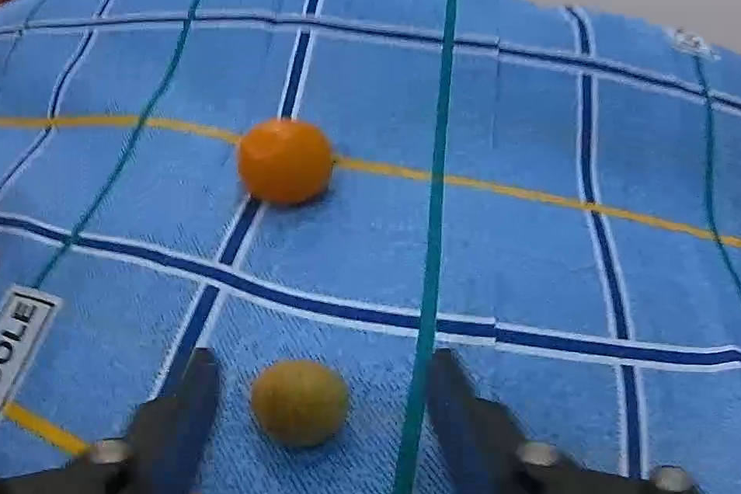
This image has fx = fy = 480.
### First claim: the small yellow-brown fruit @ (300, 402) is not nearer the camera than the loose orange @ (286, 171). Second claim: the loose orange @ (286, 171) is not nearer the camera than the small yellow-brown fruit @ (300, 402). Which is mistaken, the second claim or the first claim?
the first claim

### A rope from the camera is just long enough to reach the loose orange @ (286, 171). Would it reach the small yellow-brown fruit @ (300, 402) too?
yes

